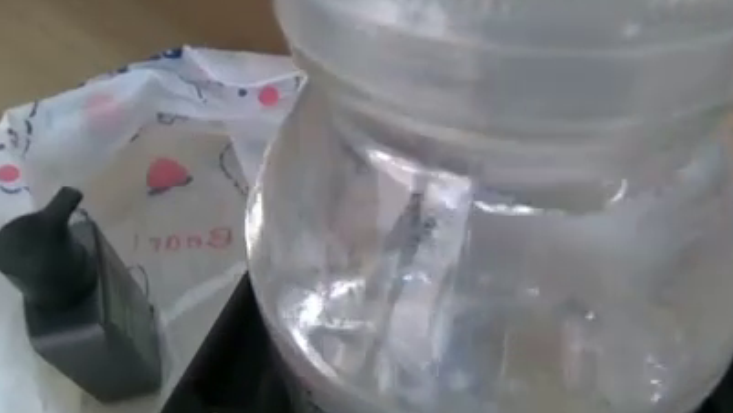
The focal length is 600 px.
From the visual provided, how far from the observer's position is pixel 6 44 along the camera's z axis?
0.49 meters

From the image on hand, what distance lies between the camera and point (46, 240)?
25.1 centimetres

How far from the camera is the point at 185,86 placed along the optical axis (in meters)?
0.40

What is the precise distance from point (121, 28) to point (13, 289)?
29.5 cm

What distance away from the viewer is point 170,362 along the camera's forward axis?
14.00 inches

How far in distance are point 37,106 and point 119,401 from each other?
177 millimetres

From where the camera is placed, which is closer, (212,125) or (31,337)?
(31,337)

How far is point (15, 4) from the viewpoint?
519 mm

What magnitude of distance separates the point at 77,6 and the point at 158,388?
1.127ft

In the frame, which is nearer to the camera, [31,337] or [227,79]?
[31,337]

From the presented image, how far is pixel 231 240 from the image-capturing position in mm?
402

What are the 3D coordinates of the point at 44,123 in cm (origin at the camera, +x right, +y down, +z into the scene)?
(-18.5, -4.7, 35.9)

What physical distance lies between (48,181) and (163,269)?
8.4 cm

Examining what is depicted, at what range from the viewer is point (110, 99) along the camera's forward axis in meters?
0.38

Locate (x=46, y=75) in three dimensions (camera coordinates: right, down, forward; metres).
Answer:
(-0.244, -0.099, 0.477)

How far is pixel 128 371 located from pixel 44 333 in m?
0.06

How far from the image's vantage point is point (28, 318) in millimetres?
269

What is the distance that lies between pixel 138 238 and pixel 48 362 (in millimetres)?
137

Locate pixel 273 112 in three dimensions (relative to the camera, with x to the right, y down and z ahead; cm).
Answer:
(-6.3, -6.4, 41.7)

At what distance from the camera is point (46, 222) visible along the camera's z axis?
25.4 centimetres
